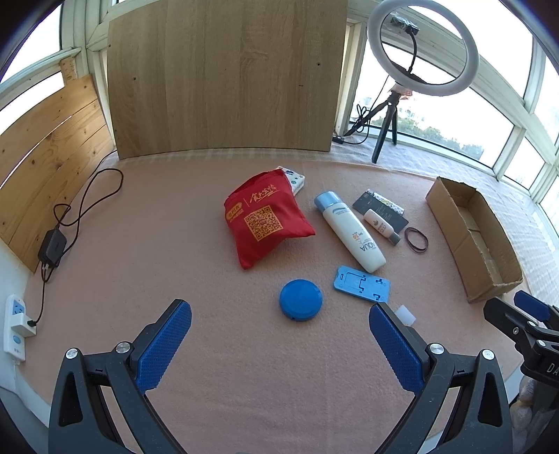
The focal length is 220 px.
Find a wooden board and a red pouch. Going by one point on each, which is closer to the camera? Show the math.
Wooden board: at (201, 73), depth: about 32.7 cm
Red pouch: at (262, 213), depth: about 26.4 cm
Compare the depths: 26.4 < 32.7
Closer: red pouch
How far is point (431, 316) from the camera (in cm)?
23.8
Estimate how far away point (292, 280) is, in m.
0.254
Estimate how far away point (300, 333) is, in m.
0.225
